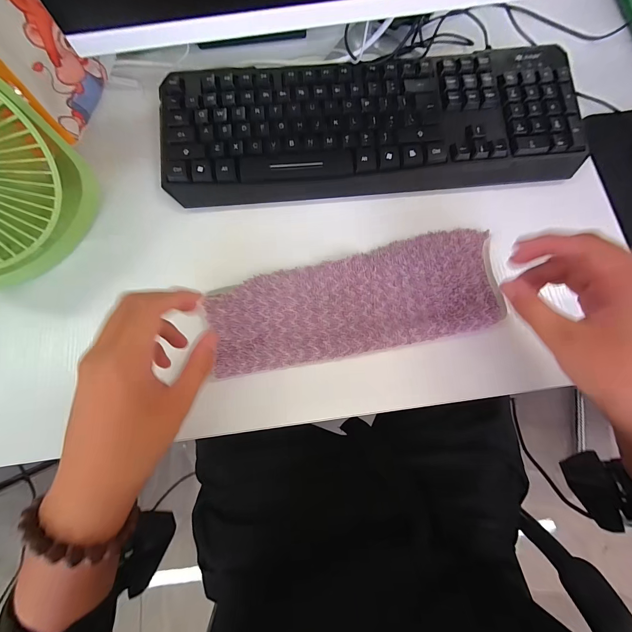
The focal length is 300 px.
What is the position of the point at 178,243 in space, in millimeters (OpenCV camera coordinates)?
(-142, -75, 314)

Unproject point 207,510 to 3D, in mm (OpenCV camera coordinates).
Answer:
(-148, 265, 411)

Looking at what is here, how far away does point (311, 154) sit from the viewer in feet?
1.004

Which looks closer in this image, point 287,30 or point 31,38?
point 31,38

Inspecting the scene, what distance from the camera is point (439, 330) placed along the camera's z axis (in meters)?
0.273

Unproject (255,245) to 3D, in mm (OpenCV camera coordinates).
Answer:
(-66, -76, 328)

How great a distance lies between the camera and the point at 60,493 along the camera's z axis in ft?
0.622

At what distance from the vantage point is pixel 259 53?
36.0cm

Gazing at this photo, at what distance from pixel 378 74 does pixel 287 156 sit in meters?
0.134

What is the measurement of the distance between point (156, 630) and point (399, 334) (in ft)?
3.943

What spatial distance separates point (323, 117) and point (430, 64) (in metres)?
0.131

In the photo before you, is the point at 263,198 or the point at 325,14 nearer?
the point at 263,198

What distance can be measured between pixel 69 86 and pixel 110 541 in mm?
397

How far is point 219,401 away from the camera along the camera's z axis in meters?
0.275

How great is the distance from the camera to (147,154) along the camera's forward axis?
32.6cm

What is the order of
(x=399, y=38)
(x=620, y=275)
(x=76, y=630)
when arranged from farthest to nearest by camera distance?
(x=399, y=38)
(x=76, y=630)
(x=620, y=275)

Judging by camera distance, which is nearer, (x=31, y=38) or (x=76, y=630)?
(x=76, y=630)

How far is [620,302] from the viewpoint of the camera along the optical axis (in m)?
0.185

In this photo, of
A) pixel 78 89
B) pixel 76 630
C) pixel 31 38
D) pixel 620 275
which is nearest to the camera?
pixel 620 275

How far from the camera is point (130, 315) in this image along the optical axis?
19.4cm

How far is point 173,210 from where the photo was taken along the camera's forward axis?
0.314 meters

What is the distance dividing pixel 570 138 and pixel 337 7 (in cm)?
30.8
